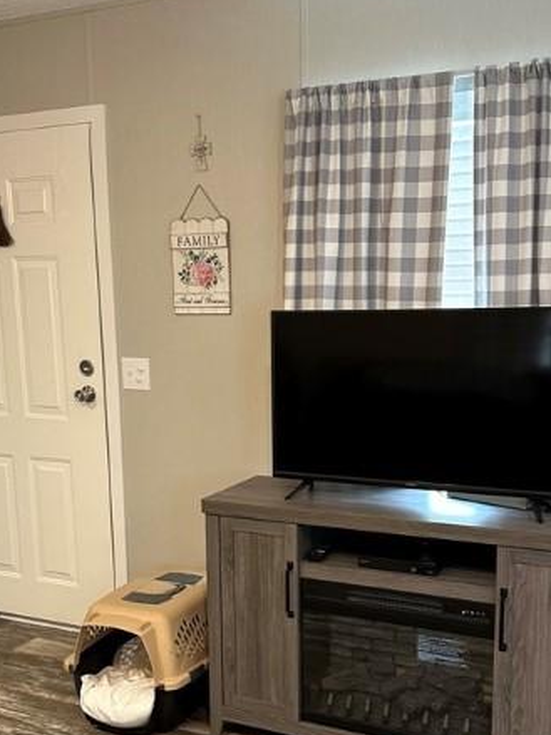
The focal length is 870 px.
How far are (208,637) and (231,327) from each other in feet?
3.71

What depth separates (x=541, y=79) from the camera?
106 inches

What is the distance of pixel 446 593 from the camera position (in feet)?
8.04

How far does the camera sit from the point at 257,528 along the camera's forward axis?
266 cm

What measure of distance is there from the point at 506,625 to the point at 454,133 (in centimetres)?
154

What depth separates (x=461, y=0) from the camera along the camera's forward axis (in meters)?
2.85

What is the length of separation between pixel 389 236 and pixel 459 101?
1.52 feet

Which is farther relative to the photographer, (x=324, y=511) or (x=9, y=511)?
(x=9, y=511)

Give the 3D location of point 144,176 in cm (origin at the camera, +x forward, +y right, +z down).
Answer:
(338, -49, -71)

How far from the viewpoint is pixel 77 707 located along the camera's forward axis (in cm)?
299

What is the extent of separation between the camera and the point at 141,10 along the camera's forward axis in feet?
10.9

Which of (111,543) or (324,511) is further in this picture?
(111,543)

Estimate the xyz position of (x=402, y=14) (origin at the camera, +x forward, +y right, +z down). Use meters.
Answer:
(2.93, 0.40, -1.11)

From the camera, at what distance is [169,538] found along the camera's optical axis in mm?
3464

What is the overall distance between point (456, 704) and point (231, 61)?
2.27 meters

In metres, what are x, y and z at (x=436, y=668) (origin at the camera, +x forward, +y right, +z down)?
(2.51, 0.48, 0.89)

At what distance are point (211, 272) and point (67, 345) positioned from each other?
738mm

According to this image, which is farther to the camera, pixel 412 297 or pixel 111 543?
pixel 111 543

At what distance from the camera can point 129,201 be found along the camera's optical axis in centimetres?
341

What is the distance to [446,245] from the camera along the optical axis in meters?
2.89

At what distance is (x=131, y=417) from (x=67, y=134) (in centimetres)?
112
